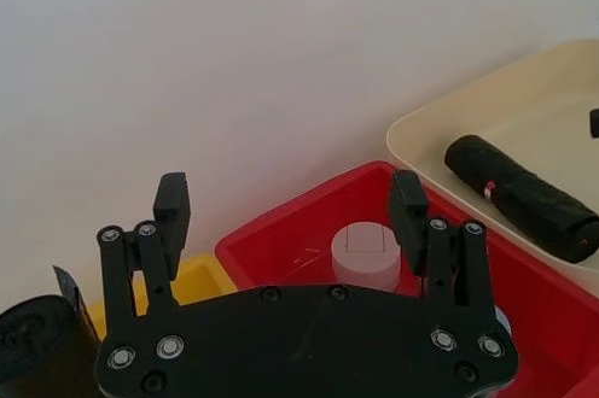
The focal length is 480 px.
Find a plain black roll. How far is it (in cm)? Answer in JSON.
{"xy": [550, 216], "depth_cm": 40.5}
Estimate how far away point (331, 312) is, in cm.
10.6
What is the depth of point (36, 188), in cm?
35.9
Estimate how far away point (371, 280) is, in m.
0.331
